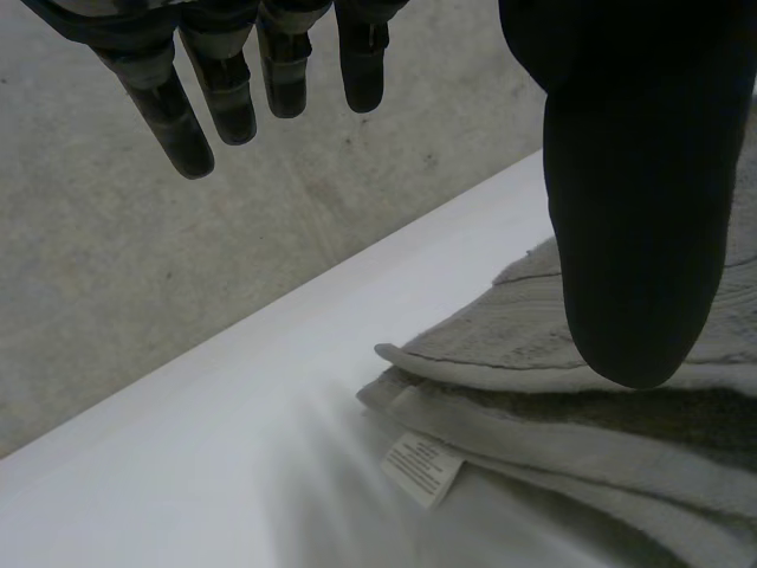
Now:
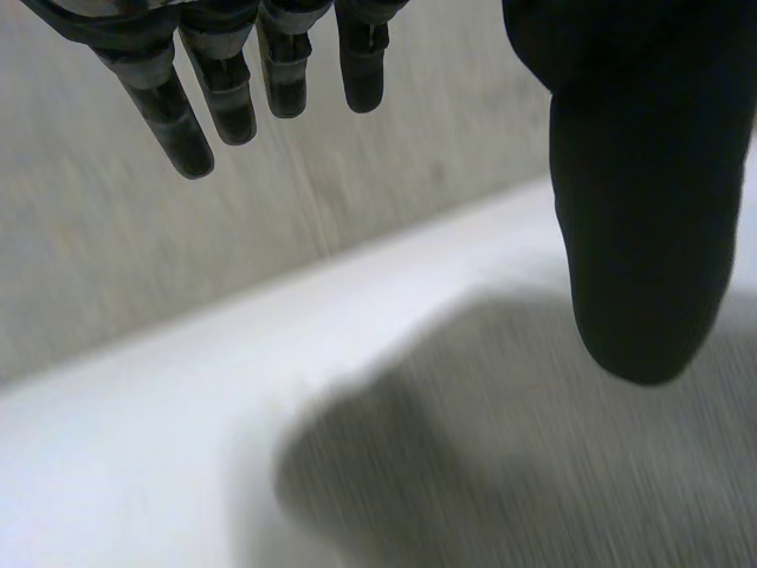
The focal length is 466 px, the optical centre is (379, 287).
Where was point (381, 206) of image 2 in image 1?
[380, 203]
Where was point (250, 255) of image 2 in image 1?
[257, 269]
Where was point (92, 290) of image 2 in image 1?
[105, 327]
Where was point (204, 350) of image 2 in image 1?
[228, 366]
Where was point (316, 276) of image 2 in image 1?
[327, 279]
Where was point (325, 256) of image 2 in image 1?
[333, 260]
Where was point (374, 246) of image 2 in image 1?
[380, 243]
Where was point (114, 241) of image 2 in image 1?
[120, 274]
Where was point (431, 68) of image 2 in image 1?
[407, 60]
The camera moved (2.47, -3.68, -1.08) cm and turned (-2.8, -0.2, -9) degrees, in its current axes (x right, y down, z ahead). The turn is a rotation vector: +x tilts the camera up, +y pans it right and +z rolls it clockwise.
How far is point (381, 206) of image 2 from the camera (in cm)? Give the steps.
Match in image 1: (380, 203)
Lens distortion: small
Corrected for the turn = (380, 203) rotated by (2.8, 0.2, 9) degrees = (397, 181)
Disparity in y = 181 - 206 = -25 px
Pixels from centre = 181 - 287 = -106 px
Depth = (focal length * move down - pixels from centre * move ahead) / disparity = (466 * (-3.68) - (-106) * (-1.08)) / (-25) = (-1714.88 - 114.48) / (-25) = -1829.36 / (-25) = 73.2 cm
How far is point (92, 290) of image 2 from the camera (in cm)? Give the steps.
Match in image 1: (105, 327)
Lens distortion: small
Corrected for the turn = (105, 327) rotated by (2.8, 0.2, 9) degrees = (106, 261)
Disparity in y = 261 - 290 = -29 px
Pixels from centre = 261 - 287 = -26 px
Depth = (focal length * move down - pixels from centre * move ahead) / disparity = (466 * (-3.68) - (-26) * (-1.08)) / (-29) = (-1714.88 - 28.08) / (-29) = -1742.96 / (-29) = 60.1 cm
